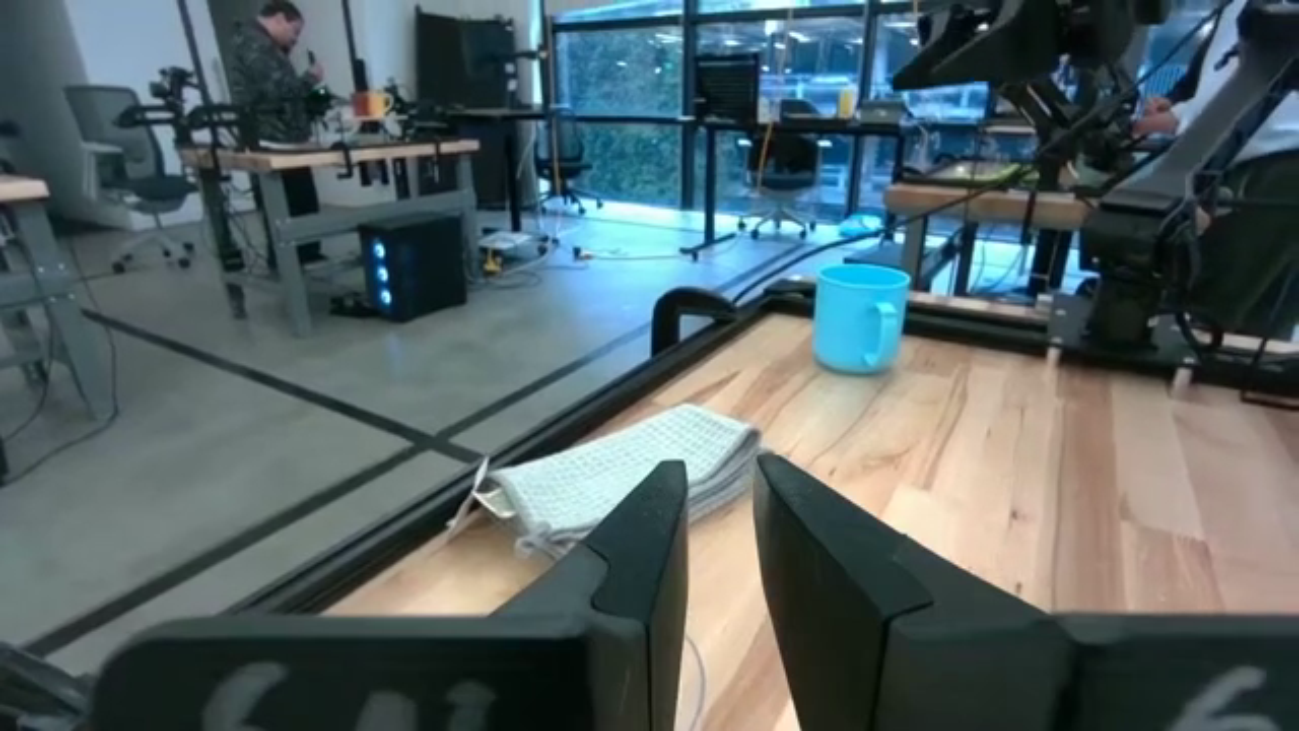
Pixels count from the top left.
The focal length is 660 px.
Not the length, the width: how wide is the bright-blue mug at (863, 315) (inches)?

3.4 in

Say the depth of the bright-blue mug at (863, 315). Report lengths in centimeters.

59.9 cm

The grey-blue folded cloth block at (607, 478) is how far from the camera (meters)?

0.424 m

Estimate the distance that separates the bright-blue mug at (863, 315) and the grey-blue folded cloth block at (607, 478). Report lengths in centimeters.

30.6 cm

